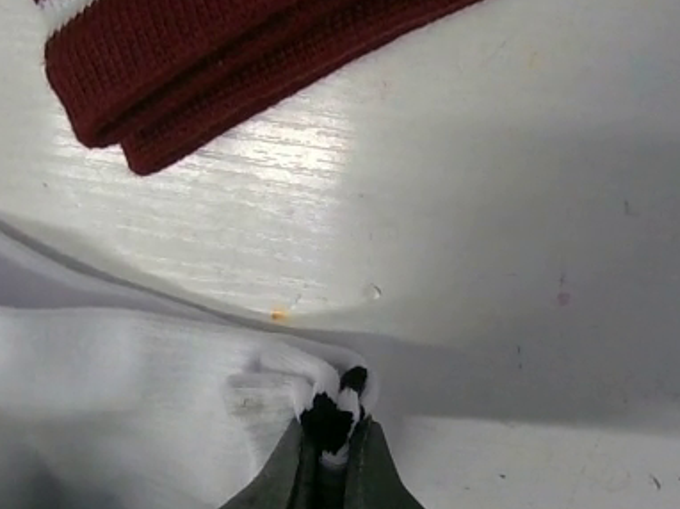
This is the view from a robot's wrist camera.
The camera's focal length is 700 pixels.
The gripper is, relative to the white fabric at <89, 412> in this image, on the right.
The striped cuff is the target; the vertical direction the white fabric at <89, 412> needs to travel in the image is up.
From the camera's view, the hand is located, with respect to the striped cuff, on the right.
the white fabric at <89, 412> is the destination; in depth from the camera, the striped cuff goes farther
